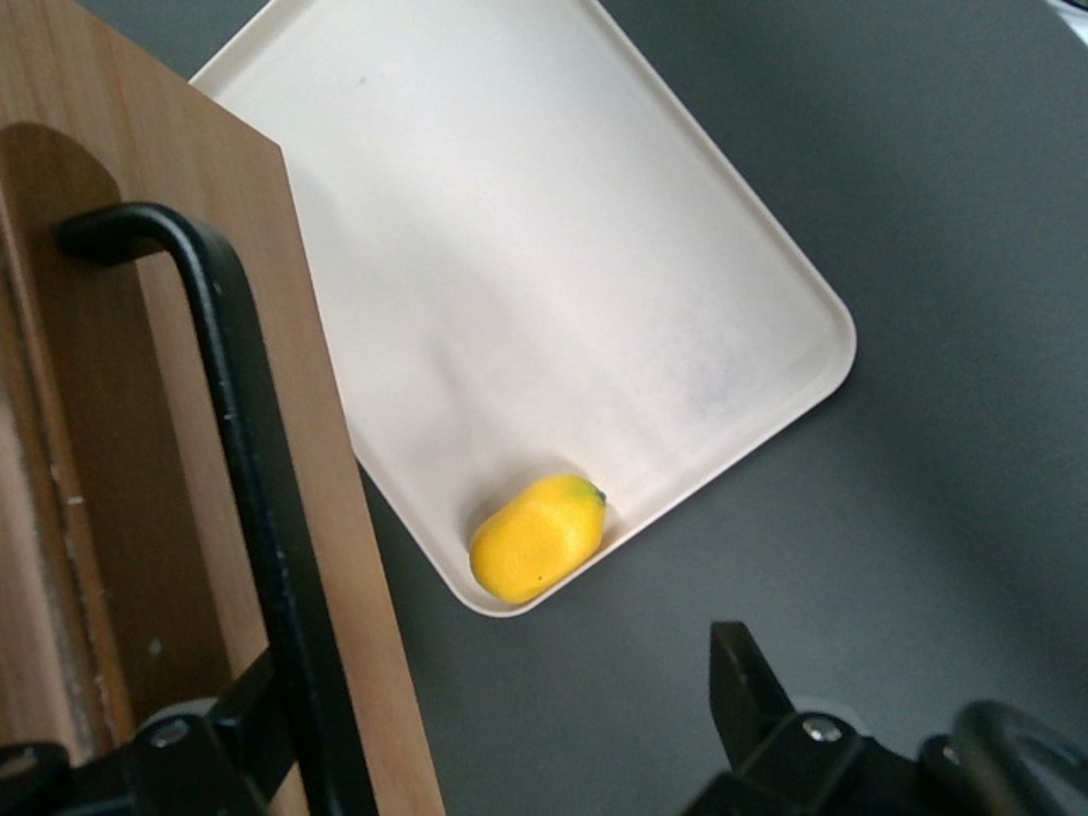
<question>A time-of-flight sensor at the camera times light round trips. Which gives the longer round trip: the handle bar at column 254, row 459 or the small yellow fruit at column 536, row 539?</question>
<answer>the small yellow fruit</answer>
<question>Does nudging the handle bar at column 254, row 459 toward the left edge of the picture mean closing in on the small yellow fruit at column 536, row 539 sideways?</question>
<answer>no</answer>
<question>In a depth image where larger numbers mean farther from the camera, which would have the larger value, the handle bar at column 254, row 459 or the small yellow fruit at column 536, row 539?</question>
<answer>the small yellow fruit</answer>
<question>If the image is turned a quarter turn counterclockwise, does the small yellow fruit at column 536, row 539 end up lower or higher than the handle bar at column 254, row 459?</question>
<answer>higher</answer>
